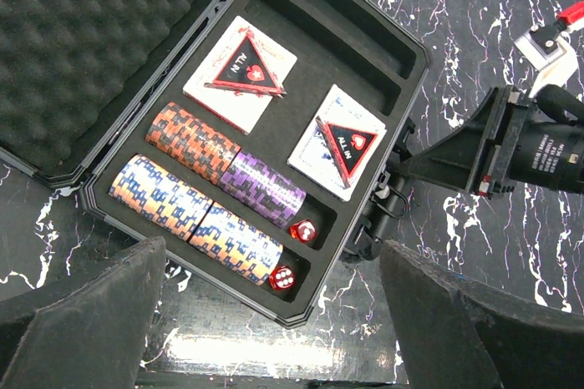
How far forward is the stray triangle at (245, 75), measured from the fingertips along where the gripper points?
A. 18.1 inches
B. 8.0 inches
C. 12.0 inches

B

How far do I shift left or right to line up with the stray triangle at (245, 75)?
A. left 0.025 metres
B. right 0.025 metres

A

